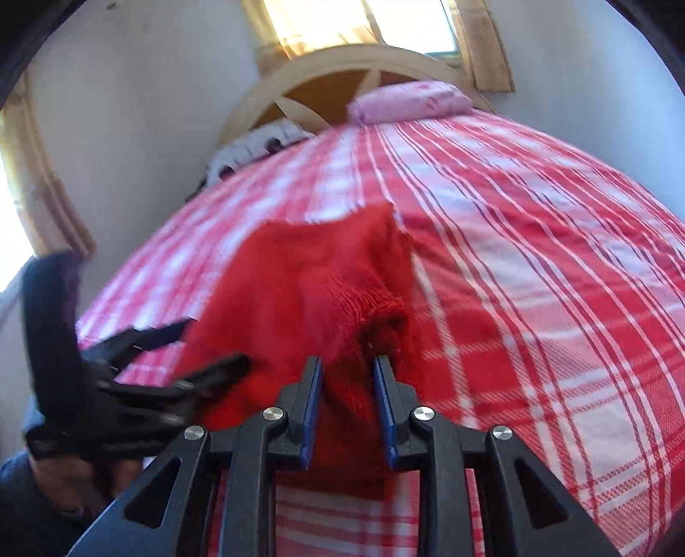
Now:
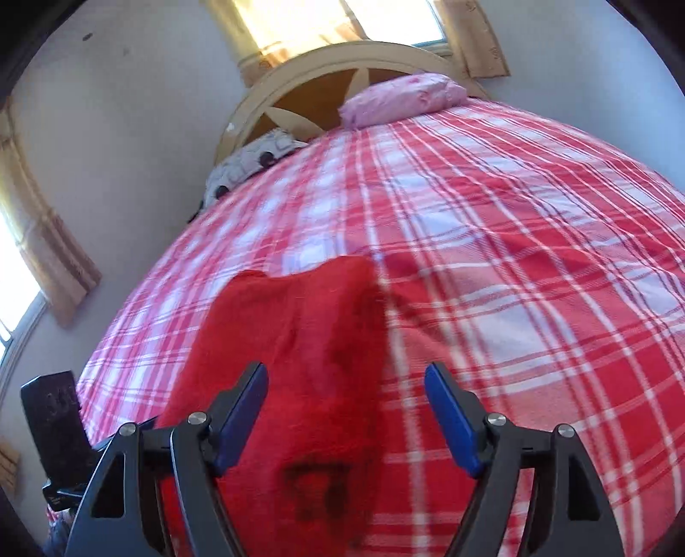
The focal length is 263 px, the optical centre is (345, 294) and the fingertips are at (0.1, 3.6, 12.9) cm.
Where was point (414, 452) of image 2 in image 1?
[449, 348]
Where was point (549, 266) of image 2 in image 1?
[540, 232]
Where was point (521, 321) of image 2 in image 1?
[520, 262]
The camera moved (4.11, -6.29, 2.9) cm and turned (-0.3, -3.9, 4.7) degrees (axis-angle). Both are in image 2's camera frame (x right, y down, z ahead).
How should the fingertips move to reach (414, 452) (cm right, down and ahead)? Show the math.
Same point in image 1: (449, 348)
Lens distortion: too large to triangulate
Depth by eye ≈ 12.8 cm
Right of the camera ≈ 4.0 cm
Down from the camera ≈ 9.1 cm
From the fingertips = (right, down, depth) − fingertips = (4.0, 9.1, 12.8) − (0.1, 3.6, 12.9) = (3.9, 5.5, -0.1) cm
Between the fingers? no
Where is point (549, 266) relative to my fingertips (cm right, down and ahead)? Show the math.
Same point in image 1: (540, 232)
Lens distortion: too large to triangulate
Depth by eye ≈ 17.9 cm
Right of the camera ≈ 18.0 cm
Down from the camera ≈ -2.5 cm
From the fingertips = (right, down, depth) − fingertips = (18.0, -2.5, 17.9) − (0.1, 3.6, 12.9) = (17.9, -6.1, 5.0) cm
Between the fingers? no
